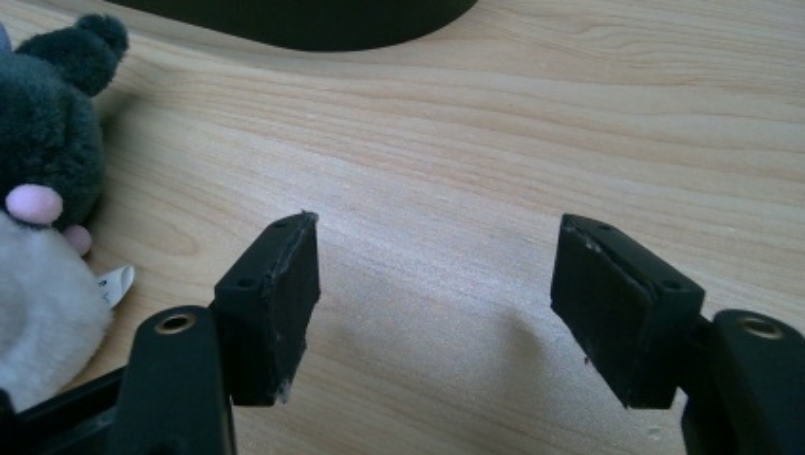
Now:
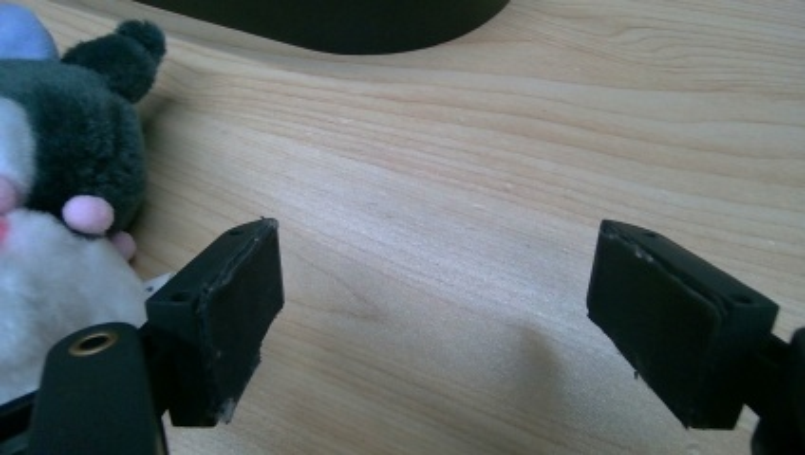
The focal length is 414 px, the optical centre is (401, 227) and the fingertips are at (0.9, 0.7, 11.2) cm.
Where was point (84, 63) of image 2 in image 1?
[37, 54]
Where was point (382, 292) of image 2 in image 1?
[343, 284]
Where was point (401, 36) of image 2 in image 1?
[370, 34]
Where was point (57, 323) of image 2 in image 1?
out of view
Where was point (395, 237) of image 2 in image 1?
[359, 230]
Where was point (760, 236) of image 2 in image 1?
[720, 223]
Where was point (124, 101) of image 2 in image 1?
[79, 92]
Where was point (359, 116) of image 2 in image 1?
[326, 111]
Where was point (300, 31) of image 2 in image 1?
[268, 28]
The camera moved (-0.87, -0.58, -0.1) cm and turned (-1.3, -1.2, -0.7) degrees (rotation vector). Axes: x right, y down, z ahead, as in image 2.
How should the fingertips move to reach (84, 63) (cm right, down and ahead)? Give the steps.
In image 1: (37, 54)
Lens distortion: small
Without the rotation = (37, 54) rotated by (1.3, 1.2, 0.7) degrees = (51, 42)
Parallax in x = 51 − 84 = -33 px
Pixels from centre = 51 − 401 = -350 px
Depth = (focal length × move right − pixels from centre × move ahead) / parallax = (414 × (-0.87) − (-350) × (-0.1)) / (-33) = (-360.18 − 35) / (-33) = -395.18 / (-33) = 12.0 cm
Right of the camera = (x − centre x) × depth / focal length = (84 − 401) × 12.0 / 414 = -9.2 cm
Down from the camera = (y − centre y) × depth / focal length = (63 − 227) × 12.0 / 414 = -4.8 cm
Offset = (right, down, depth) − fingertips = (-9.2, -4.8, 12.0) − (0.9, 0.7, 11.2) = (-10.1, -5.5, 0.8) cm
Between the fingers? no
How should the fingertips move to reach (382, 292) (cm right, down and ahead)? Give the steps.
In image 1: (343, 284)
Lens distortion: small
Without the rotation = (343, 284) rotated by (1.3, 1.2, 0.7) degrees = (351, 274)
Parallax in x = 351 − 382 = -31 px
Pixels from centre = 351 − 401 = -50 px
Depth = (focal length × move right − pixels from centre × move ahead) / parallax = (414 × (-0.87) − (-50) × (-0.1)) / (-31) = (-360.18 − 5) / (-31) = -365.18 / (-31) = 11.8 cm
Right of the camera = (x − centre x) × depth / focal length = (382 − 401) × 11.8 / 414 = -0.5 cm
Down from the camera = (y − centre y) × depth / focal length = (292 − 227) × 11.8 / 414 = 1.9 cm
Offset = (right, down, depth) − fingertips = (-0.5, 1.9, 11.8) − (0.9, 0.7, 11.2) = (-1.4, 1.2, 0.6) cm
Between the fingers? maybe
